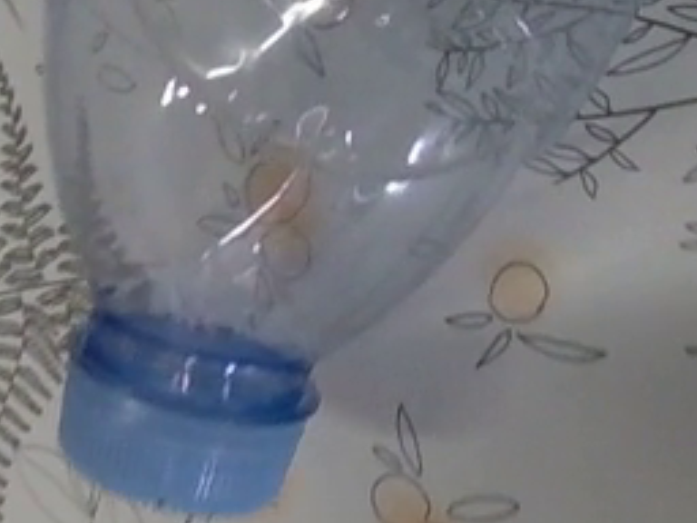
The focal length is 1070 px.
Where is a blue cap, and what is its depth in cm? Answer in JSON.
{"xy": [183, 418], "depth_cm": 12.6}
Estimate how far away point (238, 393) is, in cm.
12.8
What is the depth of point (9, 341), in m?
0.22
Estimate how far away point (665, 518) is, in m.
0.13
